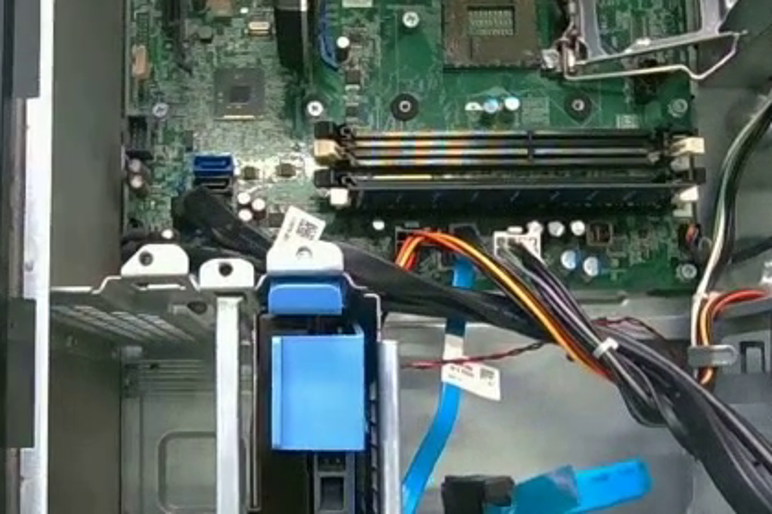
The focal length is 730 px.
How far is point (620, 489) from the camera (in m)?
0.195
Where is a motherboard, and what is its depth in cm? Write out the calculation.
Location: (346, 68)
Opposite edges: (127, 100), (692, 100)
Size in the image = 692 - 127 = 565 px
Real size ≈ 24.3 cm
Distance from the camera = focal length * real size / size in the image = 730 * 24.3 / 565 = 31.4 cm
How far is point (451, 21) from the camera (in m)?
0.314
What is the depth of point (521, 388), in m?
0.323
